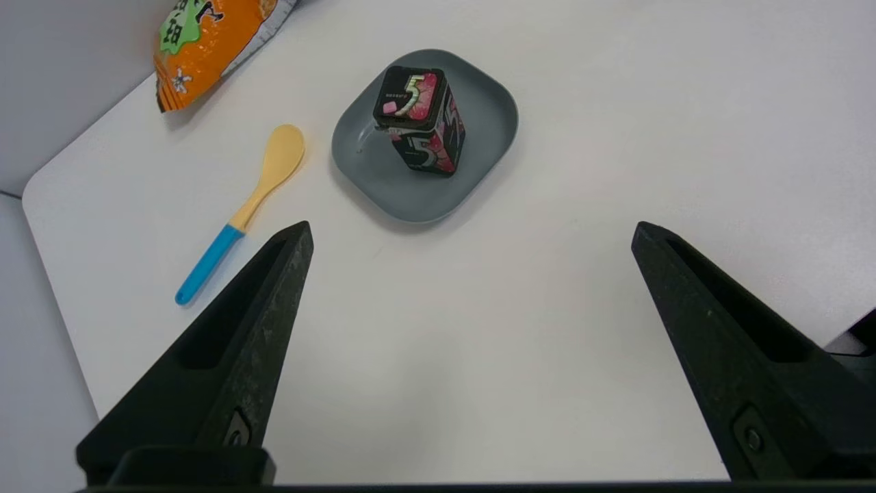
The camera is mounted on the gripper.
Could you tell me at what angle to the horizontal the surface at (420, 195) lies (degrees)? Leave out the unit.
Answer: 1
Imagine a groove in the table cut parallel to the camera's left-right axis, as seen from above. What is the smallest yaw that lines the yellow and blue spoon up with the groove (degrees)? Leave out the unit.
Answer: 65
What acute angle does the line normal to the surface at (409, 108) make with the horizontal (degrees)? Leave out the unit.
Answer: 89
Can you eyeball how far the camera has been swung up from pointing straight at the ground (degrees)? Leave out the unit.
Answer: 22
